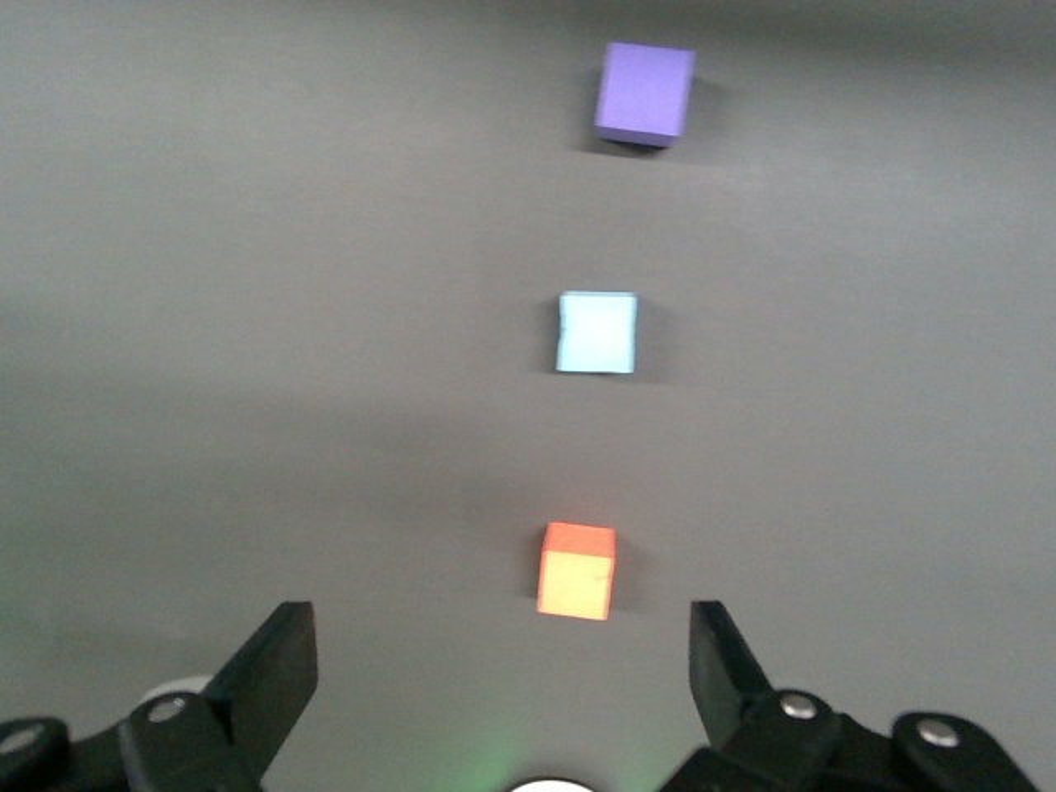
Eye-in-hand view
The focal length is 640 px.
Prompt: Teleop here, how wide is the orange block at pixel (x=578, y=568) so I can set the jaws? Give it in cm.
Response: About 6.3 cm

